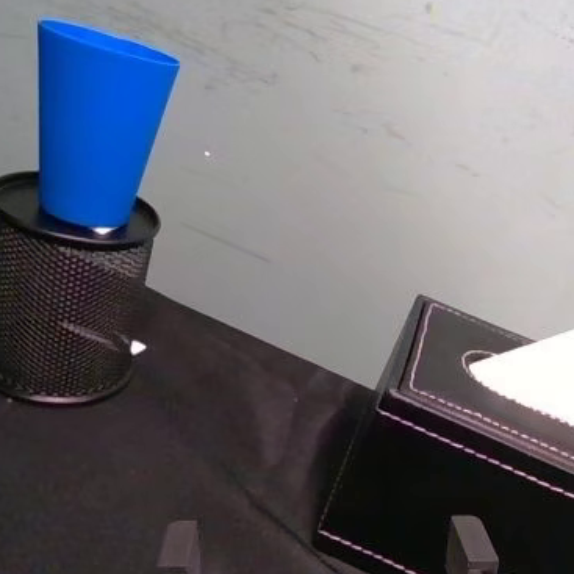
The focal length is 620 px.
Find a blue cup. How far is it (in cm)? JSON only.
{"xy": [104, 82], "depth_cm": 25.8}
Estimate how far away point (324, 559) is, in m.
0.295
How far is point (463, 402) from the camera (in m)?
0.263
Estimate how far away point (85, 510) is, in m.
0.273
